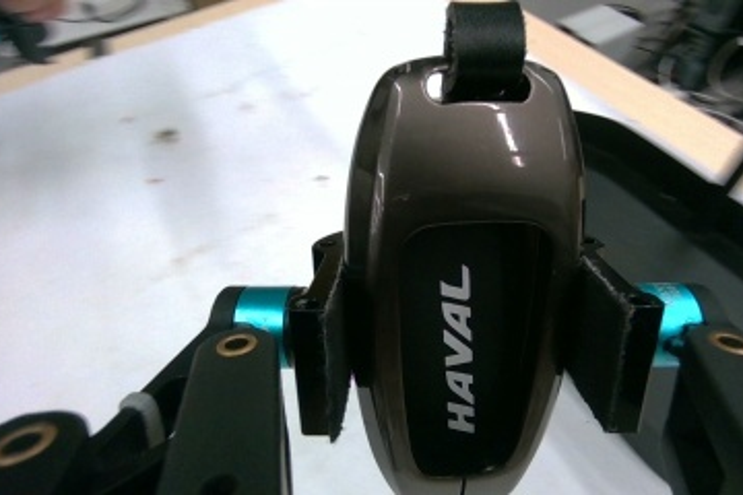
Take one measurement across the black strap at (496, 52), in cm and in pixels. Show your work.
Real size ≈ 1.3 cm
Endpoints: (444, 52), (525, 52)
Apparent size = 525 − 444 = 81 px
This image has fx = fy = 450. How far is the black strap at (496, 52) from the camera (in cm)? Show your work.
Distance = focal length × real size / apparent size = 450 × 1.3 / 81 = 7.2 cm
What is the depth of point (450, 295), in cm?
8.3
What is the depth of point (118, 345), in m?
0.273
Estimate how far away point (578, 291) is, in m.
0.087
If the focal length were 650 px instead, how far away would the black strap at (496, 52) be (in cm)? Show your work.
Distance = focal length × real size / apparent size = 650 × 1.3 / 81 = 10.4 cm
